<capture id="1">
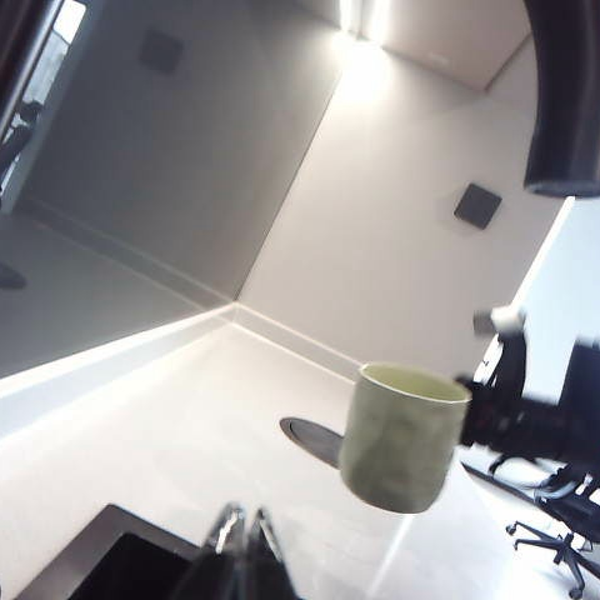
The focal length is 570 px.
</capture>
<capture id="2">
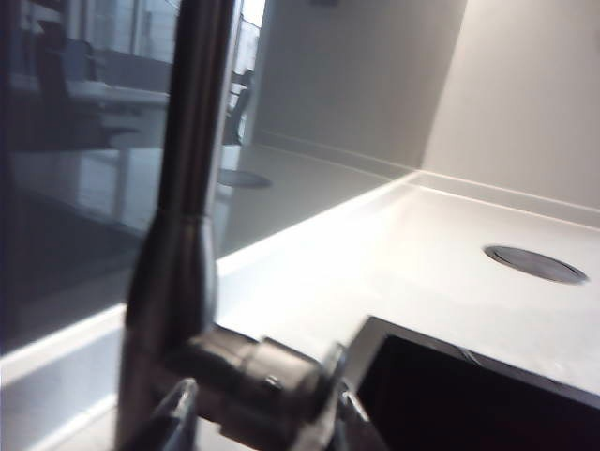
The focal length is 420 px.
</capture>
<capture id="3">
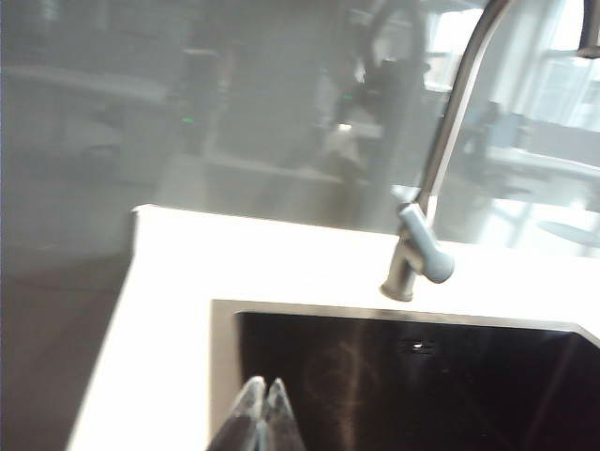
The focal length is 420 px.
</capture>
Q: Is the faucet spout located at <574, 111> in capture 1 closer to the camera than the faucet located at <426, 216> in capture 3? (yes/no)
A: Yes.
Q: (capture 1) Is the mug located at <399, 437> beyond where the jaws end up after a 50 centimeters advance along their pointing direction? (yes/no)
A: No.
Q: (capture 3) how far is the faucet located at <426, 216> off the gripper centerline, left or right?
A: 14.9 centimeters right.
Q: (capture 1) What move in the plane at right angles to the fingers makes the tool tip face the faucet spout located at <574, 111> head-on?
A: 8.2 centimeters right and 4.9 centimeters up.
